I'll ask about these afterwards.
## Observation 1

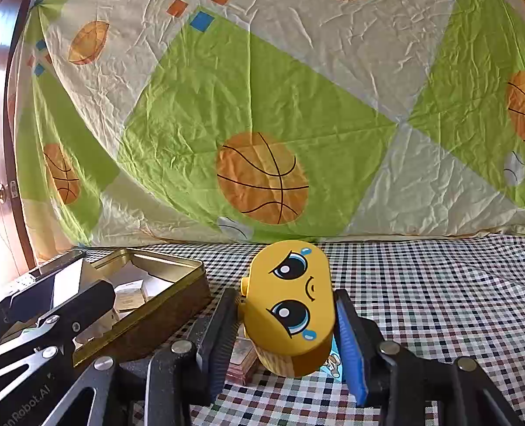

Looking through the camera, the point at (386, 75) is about 0.36 meters away.
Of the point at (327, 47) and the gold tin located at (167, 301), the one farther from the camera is the point at (327, 47).
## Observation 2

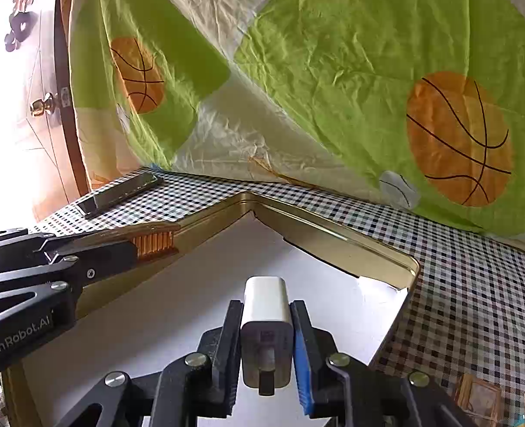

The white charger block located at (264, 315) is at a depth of 0.10 meters.
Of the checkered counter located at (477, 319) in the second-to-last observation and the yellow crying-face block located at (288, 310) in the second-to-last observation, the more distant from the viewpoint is the checkered counter.
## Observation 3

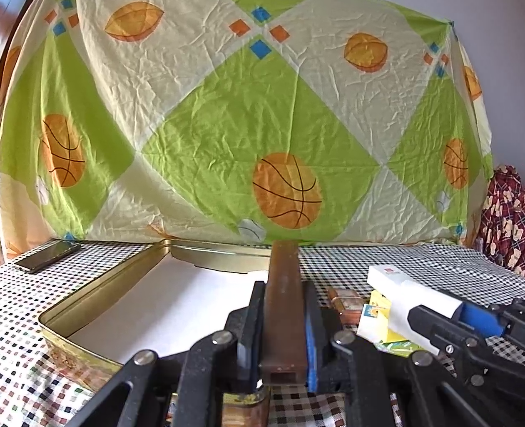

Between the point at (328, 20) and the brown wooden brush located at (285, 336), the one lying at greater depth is the point at (328, 20).
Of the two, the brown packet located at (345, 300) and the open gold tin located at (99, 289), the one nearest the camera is the open gold tin.
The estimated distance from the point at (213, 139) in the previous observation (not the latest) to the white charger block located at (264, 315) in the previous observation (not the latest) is 0.36 meters.
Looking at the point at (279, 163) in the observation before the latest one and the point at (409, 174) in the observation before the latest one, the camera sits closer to the point at (409, 174) in the observation before the latest one.
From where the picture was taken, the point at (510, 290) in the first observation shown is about 0.22 meters away.
